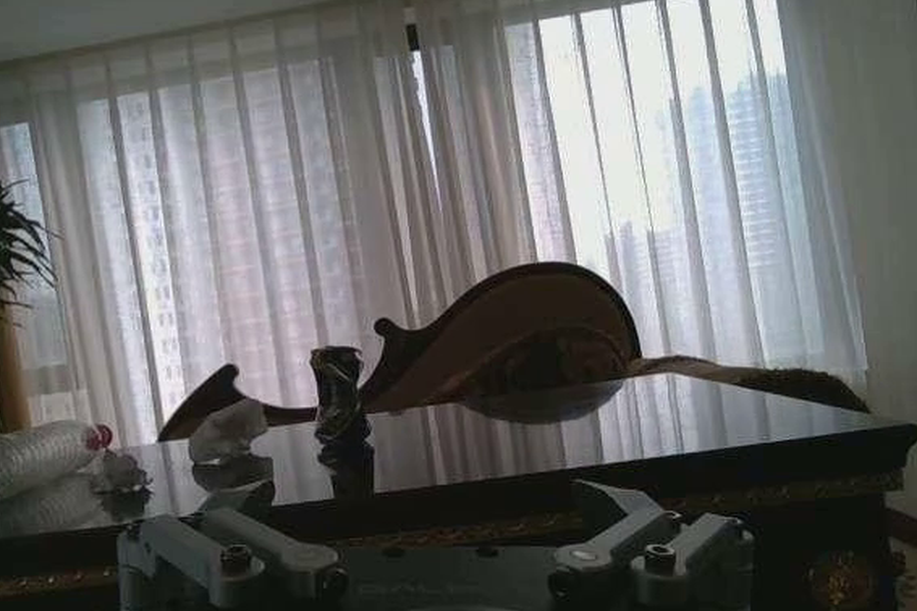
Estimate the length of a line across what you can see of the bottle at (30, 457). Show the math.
Actual span ≈ 5.5 cm
Edges: (21, 430), (39, 484)
Span in pixels = sqrt((39 - 21)^2 + (484 - 430)^2) = 57 px
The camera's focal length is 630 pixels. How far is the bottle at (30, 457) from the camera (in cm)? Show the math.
Depth = focal length * actual span / span in pixels = 630 * 5.5 / 57 = 60.8 cm
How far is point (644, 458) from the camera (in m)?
0.402
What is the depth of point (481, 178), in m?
2.635
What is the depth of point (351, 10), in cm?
264.1
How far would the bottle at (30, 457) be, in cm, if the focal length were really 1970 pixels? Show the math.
Depth = focal length * actual span / span in pixels = 1970 * 5.5 / 57 = 190.1 cm
